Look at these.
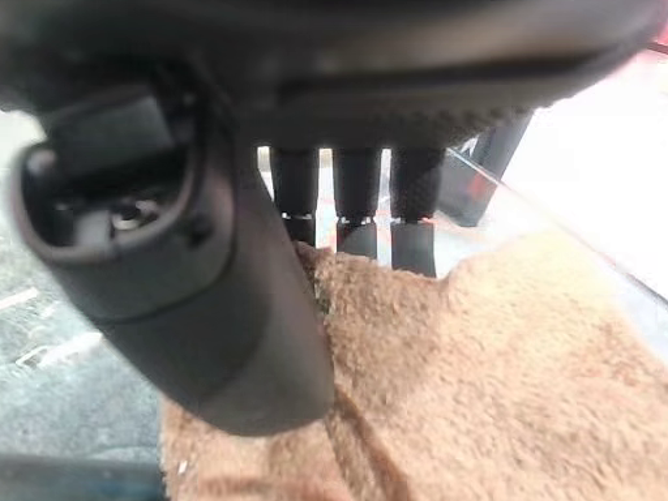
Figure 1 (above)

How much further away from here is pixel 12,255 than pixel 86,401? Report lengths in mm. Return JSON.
{"answer_mm": 66}

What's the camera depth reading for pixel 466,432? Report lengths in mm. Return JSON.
{"answer_mm": 89}

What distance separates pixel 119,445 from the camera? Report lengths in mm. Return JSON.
{"answer_mm": 163}

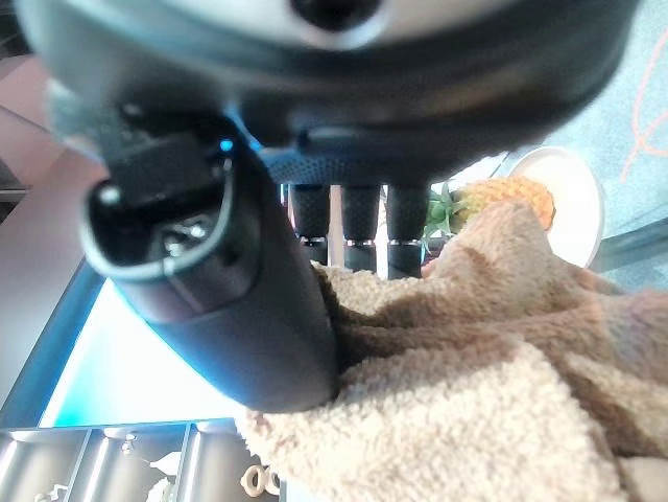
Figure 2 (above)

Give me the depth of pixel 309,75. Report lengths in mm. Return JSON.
{"answer_mm": 44}

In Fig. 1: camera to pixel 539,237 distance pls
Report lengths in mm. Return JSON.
{"answer_mm": 112}

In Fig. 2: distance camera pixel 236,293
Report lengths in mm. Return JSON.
{"answer_mm": 48}

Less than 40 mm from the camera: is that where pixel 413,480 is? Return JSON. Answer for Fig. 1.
{"answer": false}

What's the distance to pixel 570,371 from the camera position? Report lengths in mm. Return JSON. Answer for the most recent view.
{"answer_mm": 66}

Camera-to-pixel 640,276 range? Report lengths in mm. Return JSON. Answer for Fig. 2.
{"answer_mm": 326}

